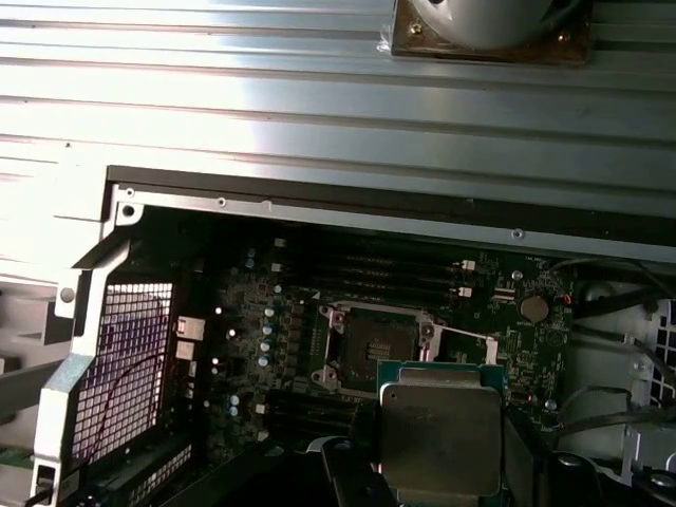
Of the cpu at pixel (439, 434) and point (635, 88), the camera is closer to the cpu at pixel (439, 434).
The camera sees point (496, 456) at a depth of 136 mm.
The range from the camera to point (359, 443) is 117 mm.
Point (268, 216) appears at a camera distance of 198 mm.
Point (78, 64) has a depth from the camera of 415 mm.
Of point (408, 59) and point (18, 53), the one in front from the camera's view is point (408, 59).
